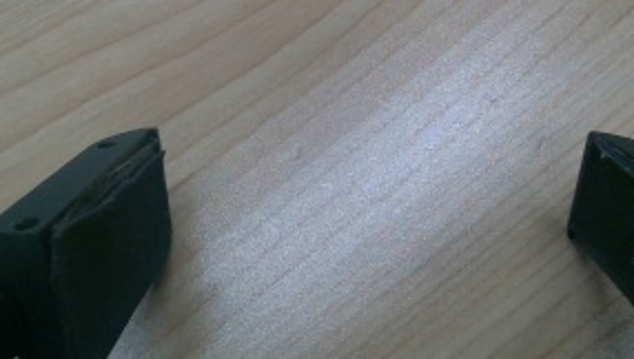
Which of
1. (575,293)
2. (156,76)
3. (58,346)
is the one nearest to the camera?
(58,346)

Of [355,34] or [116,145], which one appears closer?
[116,145]

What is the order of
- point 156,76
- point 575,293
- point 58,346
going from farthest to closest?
1. point 156,76
2. point 575,293
3. point 58,346

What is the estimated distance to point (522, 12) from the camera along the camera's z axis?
0.404 feet

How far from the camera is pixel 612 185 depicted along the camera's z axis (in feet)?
0.260

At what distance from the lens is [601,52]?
0.118 meters

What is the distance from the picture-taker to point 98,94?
116 mm

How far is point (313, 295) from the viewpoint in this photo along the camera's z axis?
97 mm

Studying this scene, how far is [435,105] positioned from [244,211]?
0.051 meters

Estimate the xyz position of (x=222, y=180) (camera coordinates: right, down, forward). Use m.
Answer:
(-0.021, 0.000, 0.107)

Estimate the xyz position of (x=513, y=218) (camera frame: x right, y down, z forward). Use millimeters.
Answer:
(43, 8, 102)

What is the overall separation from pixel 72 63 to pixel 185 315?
2.71 inches

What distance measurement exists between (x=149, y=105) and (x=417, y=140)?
0.207 feet

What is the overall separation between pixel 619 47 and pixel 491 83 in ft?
0.121

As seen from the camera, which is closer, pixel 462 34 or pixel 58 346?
pixel 58 346

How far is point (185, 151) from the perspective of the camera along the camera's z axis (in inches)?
4.33

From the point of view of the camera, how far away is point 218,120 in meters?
0.113

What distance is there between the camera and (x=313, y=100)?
11.4 centimetres

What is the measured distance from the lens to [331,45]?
12.0 centimetres

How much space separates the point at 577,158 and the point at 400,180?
0.042 meters

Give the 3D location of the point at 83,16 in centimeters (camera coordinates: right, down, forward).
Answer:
(-6.0, -4.2, 12.4)

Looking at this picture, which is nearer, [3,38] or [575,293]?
[575,293]
